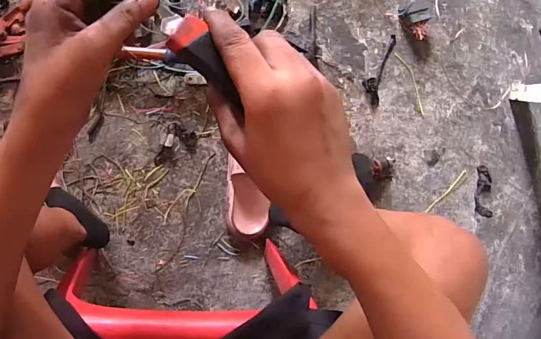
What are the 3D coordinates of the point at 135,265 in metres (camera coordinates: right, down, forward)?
(-0.275, 0.200, 0.787)

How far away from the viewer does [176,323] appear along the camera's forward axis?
40.5cm

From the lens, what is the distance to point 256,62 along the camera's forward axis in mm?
231

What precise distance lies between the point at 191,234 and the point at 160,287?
5.20 inches

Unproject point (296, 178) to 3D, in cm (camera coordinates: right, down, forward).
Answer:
(1.6, 0.5, 24.2)

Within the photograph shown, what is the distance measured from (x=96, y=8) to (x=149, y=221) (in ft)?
2.05

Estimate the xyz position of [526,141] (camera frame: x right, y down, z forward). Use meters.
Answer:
(0.783, -0.080, 1.043)

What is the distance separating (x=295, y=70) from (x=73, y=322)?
1.132 ft

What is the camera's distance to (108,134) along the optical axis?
764 millimetres

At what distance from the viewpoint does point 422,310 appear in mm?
253

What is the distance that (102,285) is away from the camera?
2.508 ft

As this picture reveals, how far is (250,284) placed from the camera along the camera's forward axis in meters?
0.85

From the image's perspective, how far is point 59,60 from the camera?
0.626 feet

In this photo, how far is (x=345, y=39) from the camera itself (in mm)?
877

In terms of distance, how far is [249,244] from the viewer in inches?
32.93
